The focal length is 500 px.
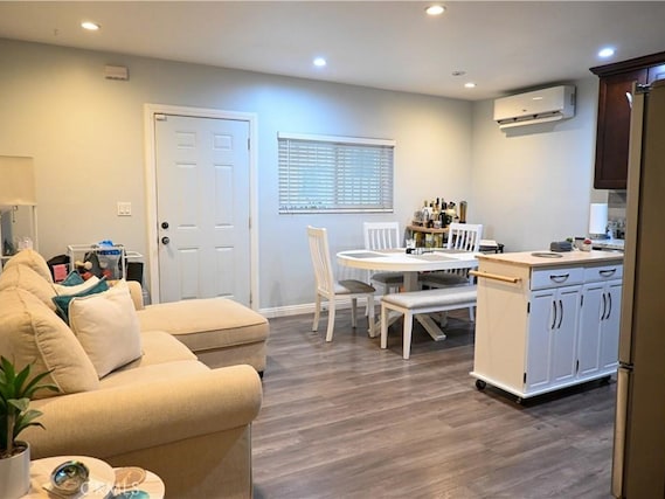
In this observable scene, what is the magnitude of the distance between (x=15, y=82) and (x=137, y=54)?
1.00 meters

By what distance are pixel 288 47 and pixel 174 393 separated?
3245 millimetres

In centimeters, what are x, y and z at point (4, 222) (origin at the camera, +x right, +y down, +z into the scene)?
(-269, -22, 408)

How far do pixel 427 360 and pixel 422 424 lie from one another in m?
1.17

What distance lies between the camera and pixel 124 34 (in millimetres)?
3873

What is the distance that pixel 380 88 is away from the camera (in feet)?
18.8

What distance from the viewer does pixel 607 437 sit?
2685 mm

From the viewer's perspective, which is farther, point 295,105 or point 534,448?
point 295,105

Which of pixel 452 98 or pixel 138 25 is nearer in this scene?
pixel 138 25

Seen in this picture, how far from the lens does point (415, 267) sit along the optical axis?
4.10 metres

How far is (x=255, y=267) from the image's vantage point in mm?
5210

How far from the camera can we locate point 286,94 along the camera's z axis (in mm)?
5223

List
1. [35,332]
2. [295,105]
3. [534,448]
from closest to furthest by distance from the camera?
1. [35,332]
2. [534,448]
3. [295,105]

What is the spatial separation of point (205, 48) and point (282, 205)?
1744mm

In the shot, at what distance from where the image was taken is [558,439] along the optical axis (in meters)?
2.66

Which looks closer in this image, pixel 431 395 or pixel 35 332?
pixel 35 332

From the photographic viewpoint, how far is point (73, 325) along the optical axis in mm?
2048

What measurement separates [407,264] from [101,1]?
9.40 ft

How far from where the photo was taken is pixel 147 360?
2.49m

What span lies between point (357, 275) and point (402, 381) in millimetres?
2422

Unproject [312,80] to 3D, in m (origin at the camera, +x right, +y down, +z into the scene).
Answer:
(-0.21, -1.82, 5.32)

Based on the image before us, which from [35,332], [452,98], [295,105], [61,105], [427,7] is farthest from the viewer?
[452,98]

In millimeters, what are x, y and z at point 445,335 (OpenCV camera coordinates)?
(1074, 820, 4687)
